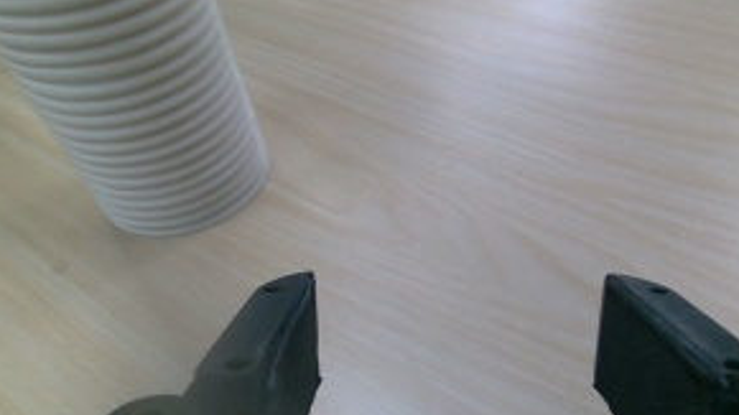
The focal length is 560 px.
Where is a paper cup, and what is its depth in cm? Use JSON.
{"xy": [110, 44], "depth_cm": 16.0}
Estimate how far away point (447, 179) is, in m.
0.233
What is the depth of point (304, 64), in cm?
29.9
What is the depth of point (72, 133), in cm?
18.6
